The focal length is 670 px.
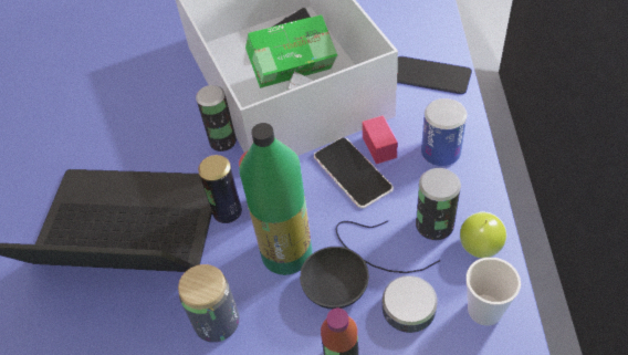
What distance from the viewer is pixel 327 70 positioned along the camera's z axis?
55.33 inches

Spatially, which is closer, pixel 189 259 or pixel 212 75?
pixel 189 259

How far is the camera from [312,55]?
129.0 cm

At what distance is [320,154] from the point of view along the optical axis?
125.9cm

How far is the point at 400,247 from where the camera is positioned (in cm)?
113.1

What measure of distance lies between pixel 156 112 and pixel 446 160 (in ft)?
1.950

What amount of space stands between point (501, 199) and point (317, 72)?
447 millimetres

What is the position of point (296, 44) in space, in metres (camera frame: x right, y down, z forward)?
(-0.033, -0.257, 1.290)

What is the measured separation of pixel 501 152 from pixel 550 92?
374mm

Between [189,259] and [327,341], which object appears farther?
[189,259]

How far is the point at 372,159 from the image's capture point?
4.107 feet

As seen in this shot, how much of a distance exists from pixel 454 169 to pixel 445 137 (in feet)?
0.287

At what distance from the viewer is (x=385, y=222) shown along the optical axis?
1.160 meters

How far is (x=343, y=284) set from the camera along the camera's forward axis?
3.577ft

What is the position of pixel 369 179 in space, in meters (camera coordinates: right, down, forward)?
(0.102, 0.004, 1.213)

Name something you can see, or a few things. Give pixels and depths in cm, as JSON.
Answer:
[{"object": "can", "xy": [409, 304], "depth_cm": 102.6}, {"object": "bottle", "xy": [339, 342], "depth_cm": 92.6}, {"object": "box", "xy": [290, 50], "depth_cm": 128.5}]

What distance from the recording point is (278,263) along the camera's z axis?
1087mm
